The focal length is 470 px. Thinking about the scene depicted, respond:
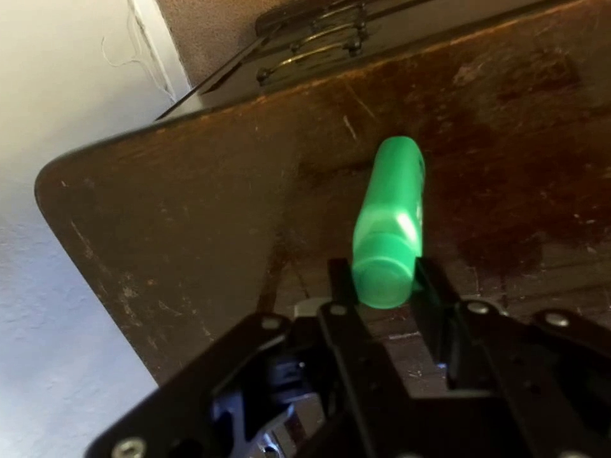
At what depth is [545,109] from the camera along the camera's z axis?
223mm

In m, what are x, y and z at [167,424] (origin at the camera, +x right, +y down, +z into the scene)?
(-0.026, 0.036, 0.086)

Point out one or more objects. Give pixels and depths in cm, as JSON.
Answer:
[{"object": "wooden dresser", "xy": [175, 222], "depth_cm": 28.3}]

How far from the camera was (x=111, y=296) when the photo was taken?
321 millimetres

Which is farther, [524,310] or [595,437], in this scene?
[524,310]

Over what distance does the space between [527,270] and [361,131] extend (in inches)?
4.98

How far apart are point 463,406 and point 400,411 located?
1.9cm

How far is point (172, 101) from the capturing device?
3.219 ft

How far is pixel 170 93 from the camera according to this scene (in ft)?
3.193

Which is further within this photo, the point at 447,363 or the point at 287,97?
the point at 287,97

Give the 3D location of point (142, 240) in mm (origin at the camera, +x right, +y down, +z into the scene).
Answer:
(-102, 7, 292)

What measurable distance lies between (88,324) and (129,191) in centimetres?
43.7

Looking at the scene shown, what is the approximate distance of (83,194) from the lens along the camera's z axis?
0.916 ft

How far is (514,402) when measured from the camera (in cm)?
8.5

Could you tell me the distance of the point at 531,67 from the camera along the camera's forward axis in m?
0.216

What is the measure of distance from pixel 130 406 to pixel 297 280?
1.705ft

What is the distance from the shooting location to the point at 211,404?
0.091m

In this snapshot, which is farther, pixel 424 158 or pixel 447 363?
pixel 424 158
